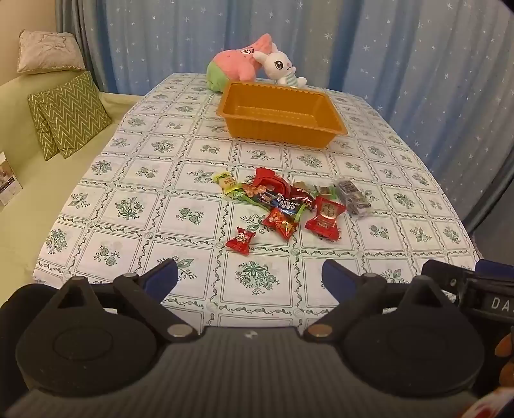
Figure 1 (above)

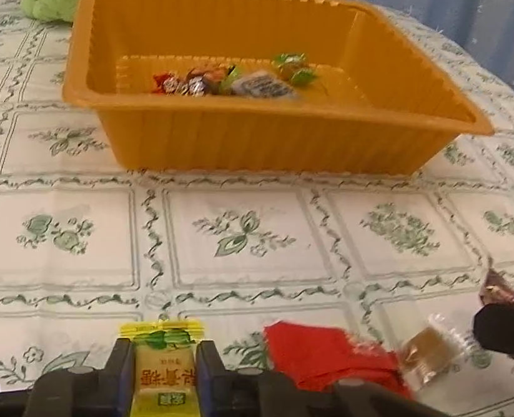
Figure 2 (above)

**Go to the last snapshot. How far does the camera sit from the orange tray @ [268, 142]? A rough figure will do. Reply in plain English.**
The distance between the lens and the orange tray @ [268, 142] is 27 centimetres.

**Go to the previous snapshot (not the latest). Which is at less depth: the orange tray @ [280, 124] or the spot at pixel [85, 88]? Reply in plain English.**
Of the spot at pixel [85, 88] and the orange tray @ [280, 124], the one nearer the lens is the orange tray @ [280, 124].

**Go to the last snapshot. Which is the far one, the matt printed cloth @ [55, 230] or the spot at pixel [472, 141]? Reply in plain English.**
Between the matt printed cloth @ [55, 230] and the spot at pixel [472, 141], the more distant from the lens is the spot at pixel [472, 141].

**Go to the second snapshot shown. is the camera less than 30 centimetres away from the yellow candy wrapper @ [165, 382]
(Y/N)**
Y

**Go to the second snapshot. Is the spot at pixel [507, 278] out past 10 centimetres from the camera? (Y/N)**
Y

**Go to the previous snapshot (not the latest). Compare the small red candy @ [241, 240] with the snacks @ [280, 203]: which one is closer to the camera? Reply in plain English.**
Of the small red candy @ [241, 240] and the snacks @ [280, 203], the lower depth value goes to the small red candy.

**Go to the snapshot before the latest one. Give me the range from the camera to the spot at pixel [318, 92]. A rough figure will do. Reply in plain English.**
Relative to the camera, the spot at pixel [318, 92] sits at a depth of 59 centimetres.

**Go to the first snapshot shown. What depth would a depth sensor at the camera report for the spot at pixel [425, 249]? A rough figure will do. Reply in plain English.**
The spot at pixel [425, 249] appears at a camera distance of 34 centimetres.

